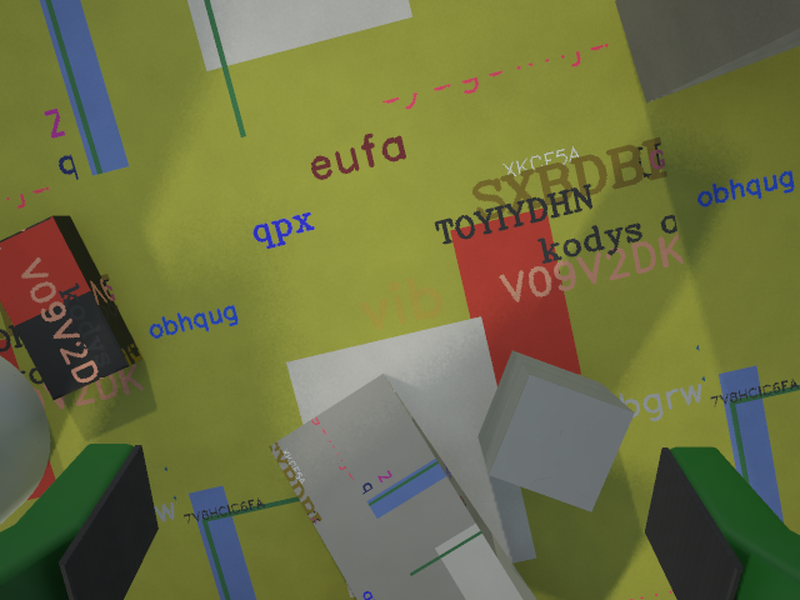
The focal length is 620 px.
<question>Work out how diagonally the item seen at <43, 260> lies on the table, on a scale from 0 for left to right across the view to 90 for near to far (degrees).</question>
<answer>66°.</answer>
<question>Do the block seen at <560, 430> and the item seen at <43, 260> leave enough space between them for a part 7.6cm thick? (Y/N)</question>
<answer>Y.</answer>
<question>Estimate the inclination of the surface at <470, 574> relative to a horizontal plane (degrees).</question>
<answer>14°.</answer>
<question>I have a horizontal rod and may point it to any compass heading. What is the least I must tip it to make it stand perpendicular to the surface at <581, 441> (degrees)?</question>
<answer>90°.</answer>
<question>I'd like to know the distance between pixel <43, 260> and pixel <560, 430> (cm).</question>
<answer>18.4cm.</answer>
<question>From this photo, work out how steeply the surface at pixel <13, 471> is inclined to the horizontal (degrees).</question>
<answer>85°.</answer>
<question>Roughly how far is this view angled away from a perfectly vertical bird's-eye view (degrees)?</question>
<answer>8°.</answer>
